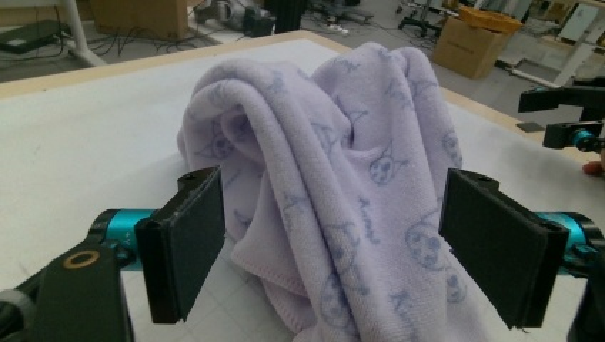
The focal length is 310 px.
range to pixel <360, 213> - 15 centimeters.
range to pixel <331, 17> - 310 centimeters.
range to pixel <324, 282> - 13 centimeters.
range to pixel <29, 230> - 19 centimeters.
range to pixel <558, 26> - 363 centimeters.
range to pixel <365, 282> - 13 centimeters.
